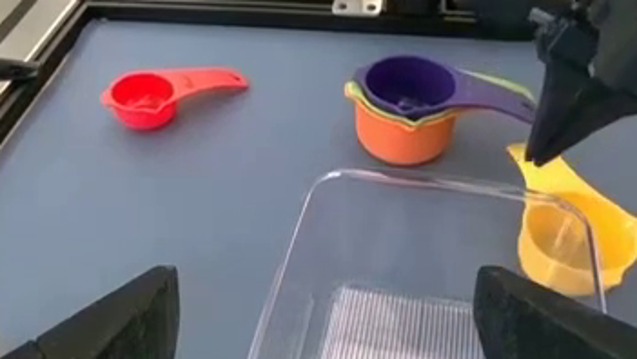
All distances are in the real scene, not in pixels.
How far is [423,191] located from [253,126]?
8.70 inches

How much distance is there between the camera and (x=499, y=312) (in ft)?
0.322

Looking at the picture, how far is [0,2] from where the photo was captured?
2.350m

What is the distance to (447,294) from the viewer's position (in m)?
0.398

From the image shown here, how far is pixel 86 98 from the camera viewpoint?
55.7cm

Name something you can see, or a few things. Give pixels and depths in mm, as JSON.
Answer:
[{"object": "purple cup", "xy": [412, 82], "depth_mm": 476}, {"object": "orange cup", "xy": [401, 135], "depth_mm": 453}]

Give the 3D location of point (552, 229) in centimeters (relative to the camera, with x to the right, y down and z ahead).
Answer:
(13.0, 2.8, 33.7)

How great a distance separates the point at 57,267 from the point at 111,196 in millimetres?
75

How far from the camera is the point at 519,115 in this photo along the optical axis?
0.444m

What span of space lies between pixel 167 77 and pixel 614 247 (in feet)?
1.257

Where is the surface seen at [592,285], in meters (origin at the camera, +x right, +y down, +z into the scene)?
(0.134, 0.053, 0.298)

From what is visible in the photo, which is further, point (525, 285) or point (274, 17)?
point (274, 17)

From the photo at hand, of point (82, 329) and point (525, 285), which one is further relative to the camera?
point (525, 285)

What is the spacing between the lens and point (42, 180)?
1.583 ft

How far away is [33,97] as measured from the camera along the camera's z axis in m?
0.558

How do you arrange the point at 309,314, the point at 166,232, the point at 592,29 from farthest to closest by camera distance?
the point at 166,232, the point at 309,314, the point at 592,29

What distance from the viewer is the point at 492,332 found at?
0.100 metres

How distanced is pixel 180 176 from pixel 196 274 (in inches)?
3.99
